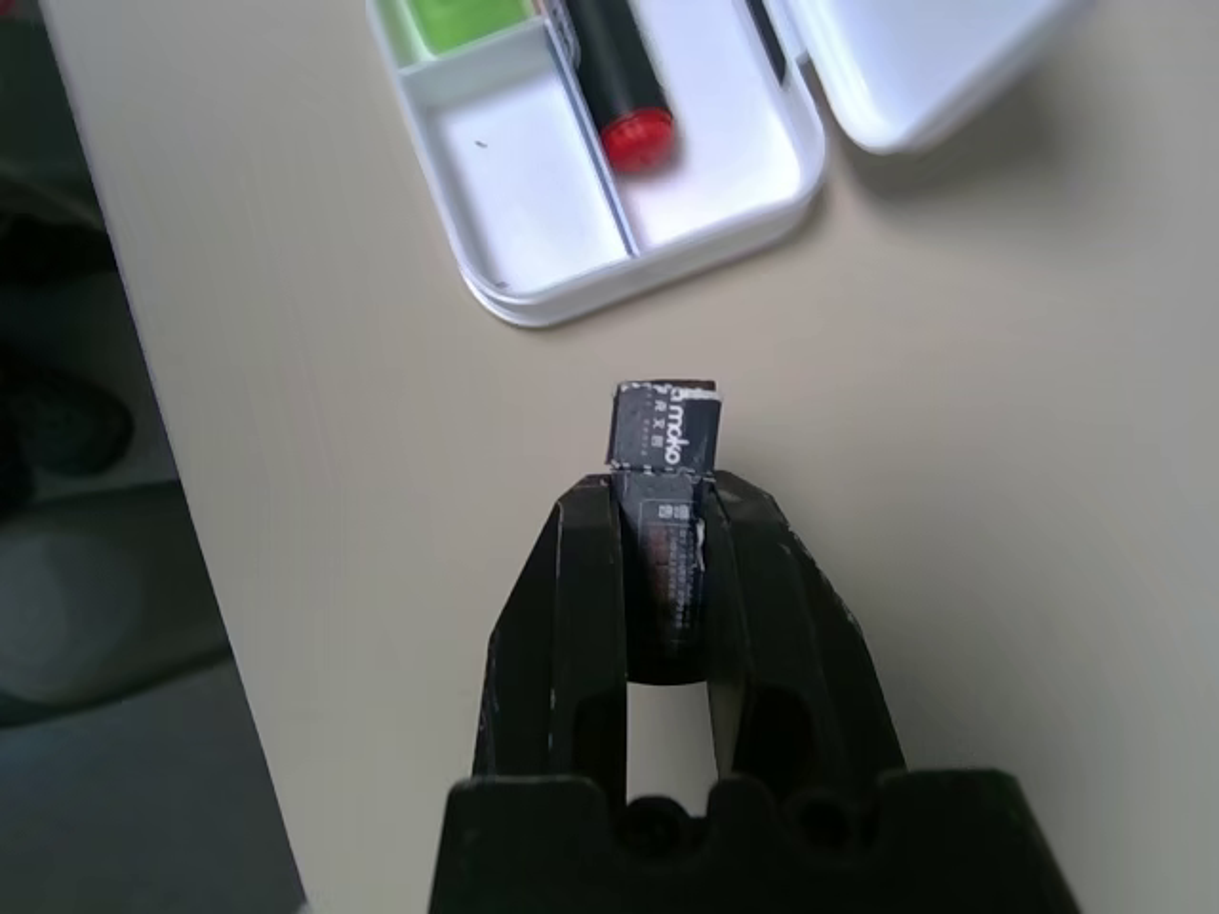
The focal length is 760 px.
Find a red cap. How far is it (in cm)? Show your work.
Pixel: (637, 141)
Edges: (606, 151), (673, 129)
Size in the image = √((673 - 606)² + (151 - 129)²) = 71 px
Actual size ≈ 1.6 cm
Depth = focal length × actual size / size in the image = 760 × 1.6 / 71 = 17.1 cm
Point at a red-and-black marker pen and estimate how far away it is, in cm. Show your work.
Pixel: (616, 71)
Edges: (583, 94), (652, 68)
Size in the image = √((652 - 583)² + (94 - 68)²) = 74 px
Actual size ≈ 1.7 cm
Depth = focal length × actual size / size in the image = 760 × 1.7 / 74 = 17.5 cm
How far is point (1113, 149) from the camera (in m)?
0.180
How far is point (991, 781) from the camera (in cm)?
6.4
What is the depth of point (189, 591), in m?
0.344
